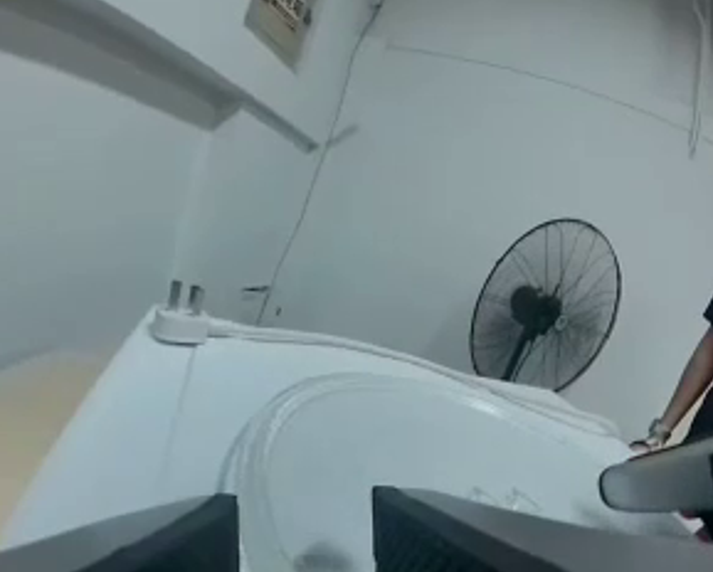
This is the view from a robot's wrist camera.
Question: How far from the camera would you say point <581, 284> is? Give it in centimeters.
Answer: 141.4 cm

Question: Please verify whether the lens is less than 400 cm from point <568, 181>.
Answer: yep

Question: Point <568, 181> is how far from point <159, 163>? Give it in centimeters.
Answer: 173.4 cm

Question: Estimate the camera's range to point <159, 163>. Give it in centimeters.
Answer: 111.7 cm

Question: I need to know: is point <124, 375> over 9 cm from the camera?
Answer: yep

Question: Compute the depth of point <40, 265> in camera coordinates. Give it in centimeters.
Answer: 80.9 cm

